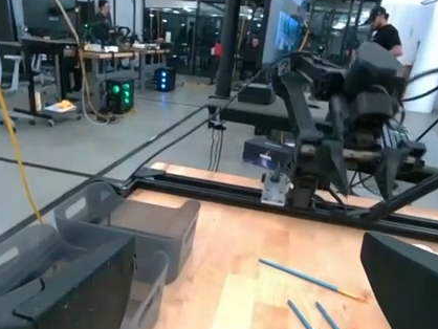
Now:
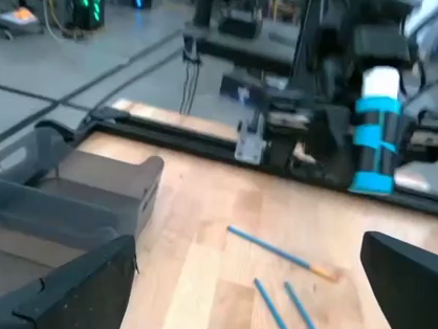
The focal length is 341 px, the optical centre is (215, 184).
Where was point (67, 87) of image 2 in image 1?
[102, 164]
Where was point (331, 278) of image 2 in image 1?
[359, 298]
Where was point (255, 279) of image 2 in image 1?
[288, 300]
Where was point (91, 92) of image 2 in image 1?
[123, 166]
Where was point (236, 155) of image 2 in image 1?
[262, 200]
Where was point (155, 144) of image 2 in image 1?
[189, 196]
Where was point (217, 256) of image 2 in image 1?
[251, 282]
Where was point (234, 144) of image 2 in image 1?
[259, 191]
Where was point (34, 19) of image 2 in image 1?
[73, 108]
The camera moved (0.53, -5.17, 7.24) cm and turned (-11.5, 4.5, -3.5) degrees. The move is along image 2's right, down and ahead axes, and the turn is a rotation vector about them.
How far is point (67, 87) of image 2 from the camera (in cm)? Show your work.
Same point in image 1: (102, 164)
Lens distortion: small
Without the rotation = (102, 164) rotated by (11.5, -4.5, 3.5) degrees = (70, 84)
Shift in x = 70 − 67 = 3 px, too small to triangulate
Estimated depth ≈ 288.6 cm
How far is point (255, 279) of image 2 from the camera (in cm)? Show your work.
Same point in image 1: (288, 300)
Lens distortion: small
Without the rotation = (288, 300) rotated by (11.5, -4.5, 3.5) degrees = (253, 230)
Shift in y = 230 − 279 = -49 px
Pixels from centre = 230 − 184 = 46 px
Depth = (focal length × move down − pixels from centre × move ahead) ÷ shift = (341 × (-5.17) − 46 × 7.24) ÷ (-49) = (-1762.97 − 333.04) ÷ (-49) = -2096.01 ÷ (-49) = 42.8 cm
